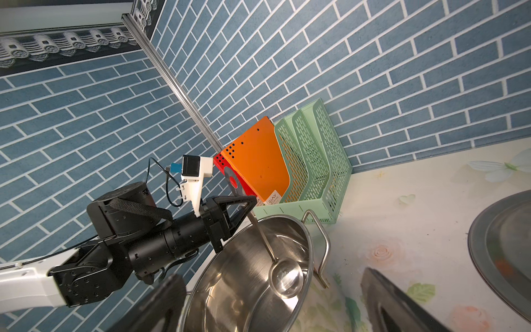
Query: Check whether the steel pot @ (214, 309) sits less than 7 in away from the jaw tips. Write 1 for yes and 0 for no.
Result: 0
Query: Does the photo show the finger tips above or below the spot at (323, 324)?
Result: above
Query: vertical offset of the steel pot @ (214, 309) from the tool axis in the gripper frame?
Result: down by 12.6 in
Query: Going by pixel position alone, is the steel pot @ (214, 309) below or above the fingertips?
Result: below
